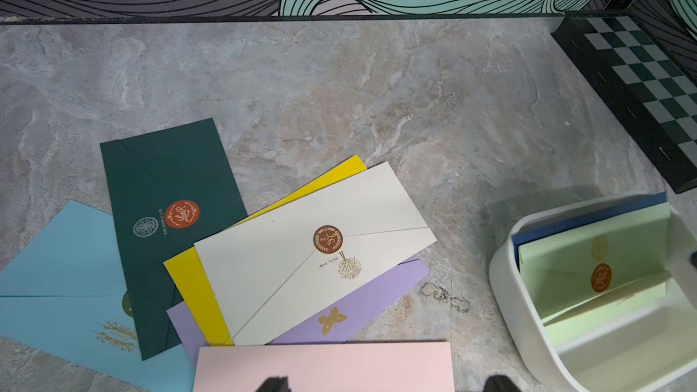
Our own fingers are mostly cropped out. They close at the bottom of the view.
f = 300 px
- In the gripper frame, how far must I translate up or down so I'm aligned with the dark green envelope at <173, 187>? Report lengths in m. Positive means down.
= 0.027
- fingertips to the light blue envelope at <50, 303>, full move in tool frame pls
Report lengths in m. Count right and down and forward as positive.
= [-0.280, 0.085, 0.130]
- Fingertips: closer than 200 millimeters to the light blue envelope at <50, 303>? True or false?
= False
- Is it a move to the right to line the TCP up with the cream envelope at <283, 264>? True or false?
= False
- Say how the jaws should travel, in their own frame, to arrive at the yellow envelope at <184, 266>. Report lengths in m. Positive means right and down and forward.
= [-0.187, 0.076, 0.167]
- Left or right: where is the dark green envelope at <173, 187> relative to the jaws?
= left
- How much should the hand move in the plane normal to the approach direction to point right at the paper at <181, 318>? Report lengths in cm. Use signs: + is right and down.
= [-17.9, 10.5]
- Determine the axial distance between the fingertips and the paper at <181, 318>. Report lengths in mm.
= 135
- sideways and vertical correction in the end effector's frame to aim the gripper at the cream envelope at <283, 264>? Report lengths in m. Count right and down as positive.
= [-0.102, 0.086]
